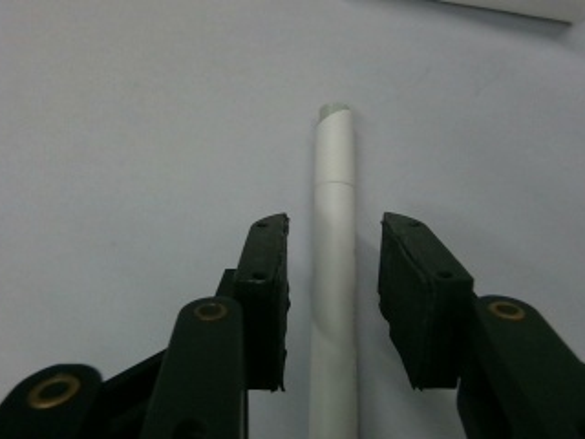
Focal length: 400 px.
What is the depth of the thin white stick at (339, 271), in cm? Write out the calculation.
Actual size ~ 1.2 cm
Edge pixels: (313, 271), (355, 271)
Size in the image = 355 - 313 = 42 px
Depth = focal length * actual size / size in the image = 400 * 1.2 / 42 = 11.4 cm
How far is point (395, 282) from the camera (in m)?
0.086
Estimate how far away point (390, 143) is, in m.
0.133
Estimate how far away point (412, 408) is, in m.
0.111
